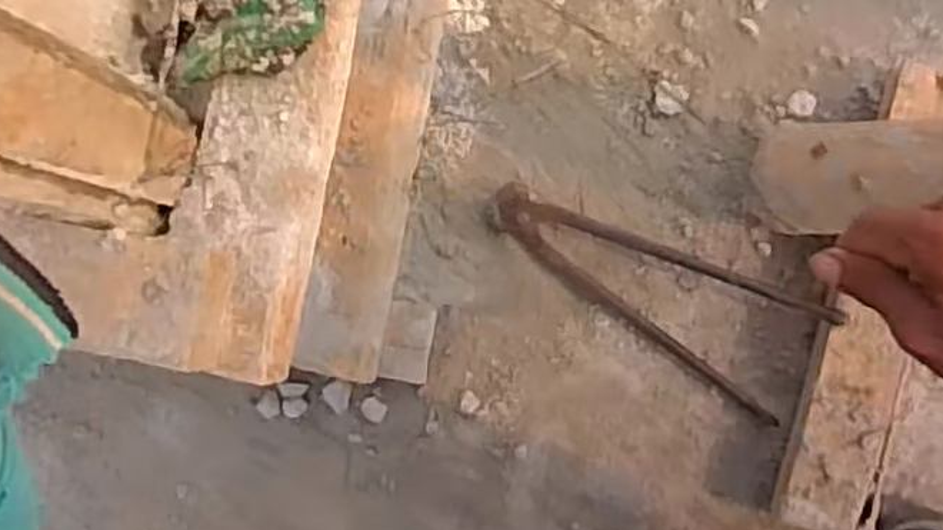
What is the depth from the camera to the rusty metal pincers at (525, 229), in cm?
65.3
